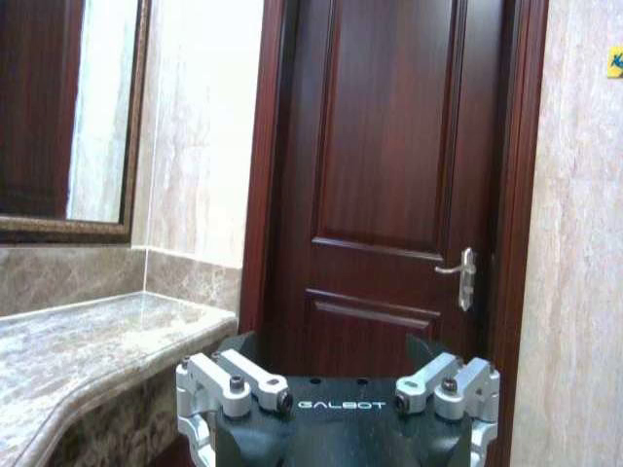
- the point at (427,205) depth estimate: 40 inches
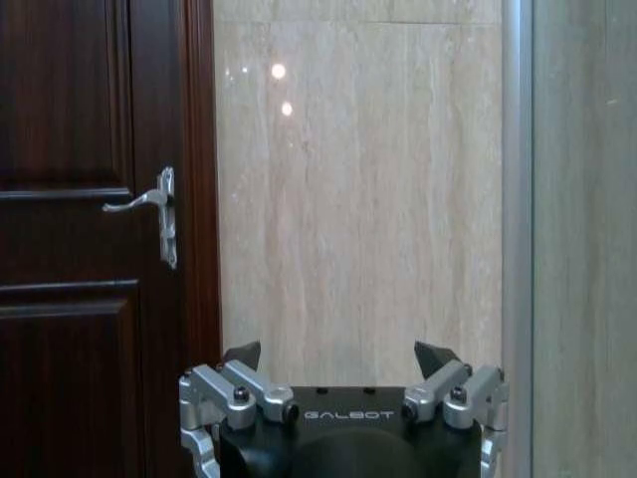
- the point at (48,318) depth estimate: 25 inches
